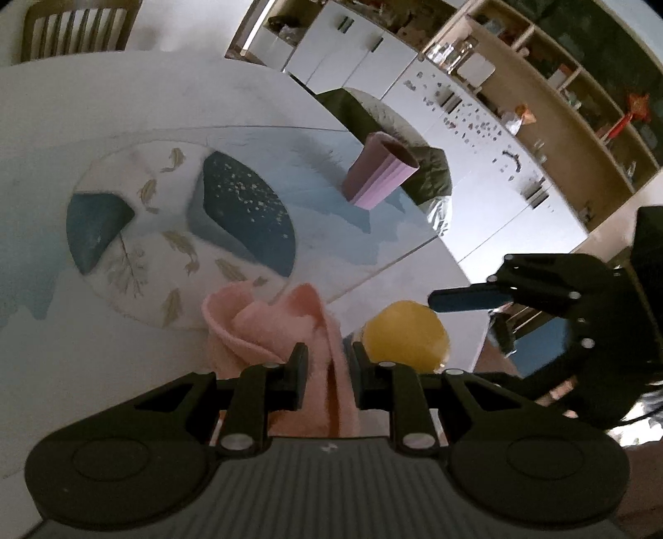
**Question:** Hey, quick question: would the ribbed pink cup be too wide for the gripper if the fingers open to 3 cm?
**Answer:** Yes

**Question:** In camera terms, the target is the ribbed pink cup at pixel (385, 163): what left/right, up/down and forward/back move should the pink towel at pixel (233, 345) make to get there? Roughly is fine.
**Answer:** 13 cm to the right, 19 cm up, 20 cm forward

